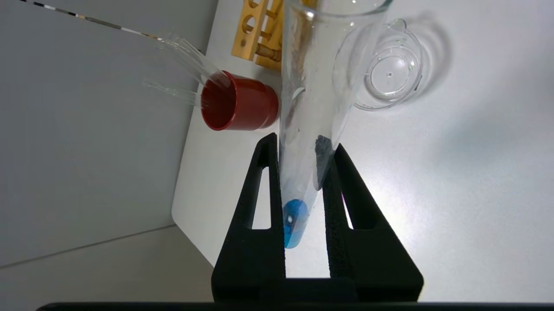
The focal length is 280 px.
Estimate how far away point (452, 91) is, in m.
0.279
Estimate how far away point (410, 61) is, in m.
0.303
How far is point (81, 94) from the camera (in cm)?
43.2
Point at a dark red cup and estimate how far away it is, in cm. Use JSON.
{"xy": [239, 104], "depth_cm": 36.0}
